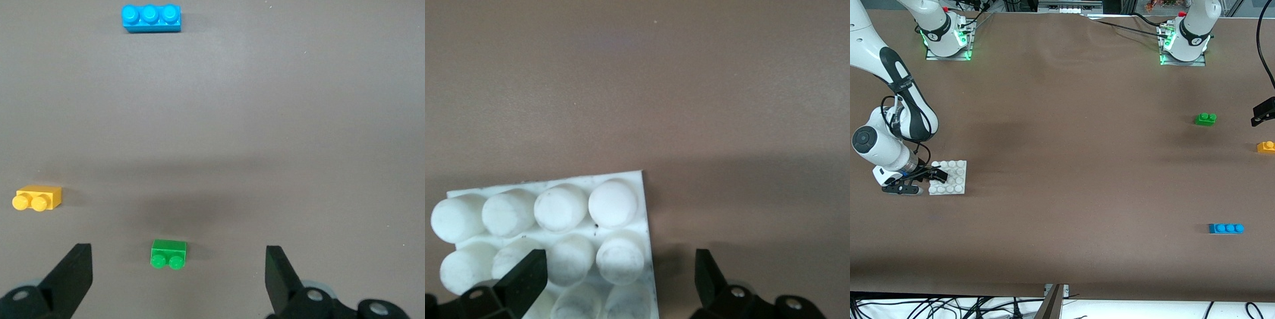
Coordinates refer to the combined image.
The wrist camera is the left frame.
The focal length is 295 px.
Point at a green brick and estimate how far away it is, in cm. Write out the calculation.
Location: (168, 253)
Edge pixels: (150, 253), (186, 255)
Span in the image = √((186 - 150)² + (255 - 253)²) = 36 px
True span ≈ 6.4 cm
Depth = focal length · true span / span in the image = 295 · 6.4 / 36 = 52.4 cm
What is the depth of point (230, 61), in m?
0.525
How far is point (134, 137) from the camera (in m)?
0.537
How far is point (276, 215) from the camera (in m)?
0.567
